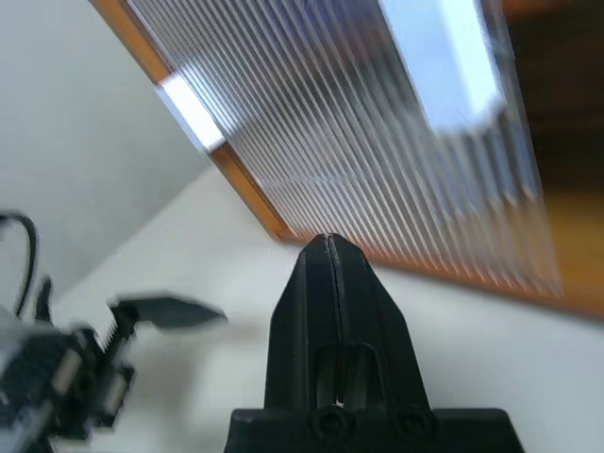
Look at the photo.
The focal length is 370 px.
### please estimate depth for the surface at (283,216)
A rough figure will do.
34 cm.

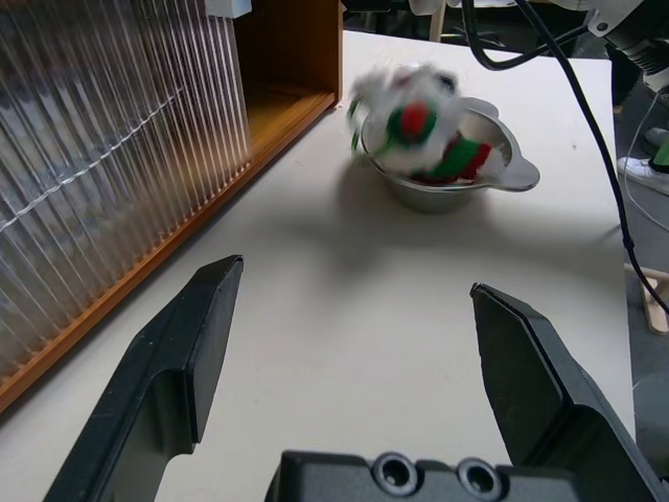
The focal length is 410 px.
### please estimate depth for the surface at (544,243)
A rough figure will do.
32 cm.

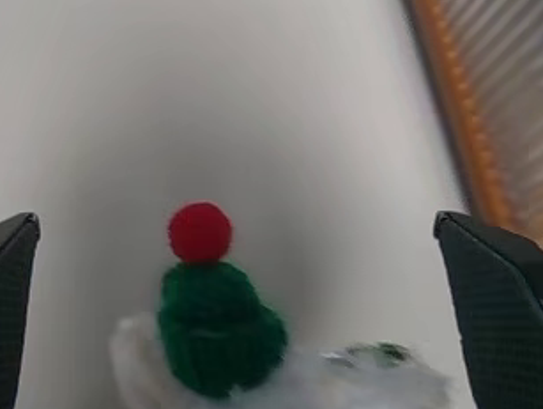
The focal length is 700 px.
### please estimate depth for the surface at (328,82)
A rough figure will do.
33 cm.

